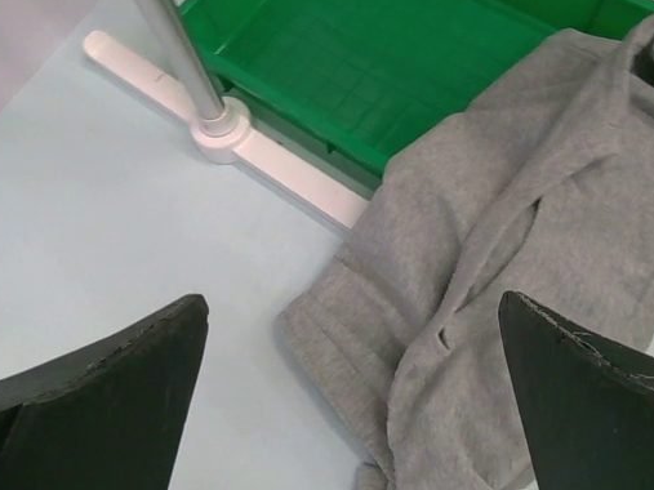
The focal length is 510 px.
green tray visible? True or false? -> True
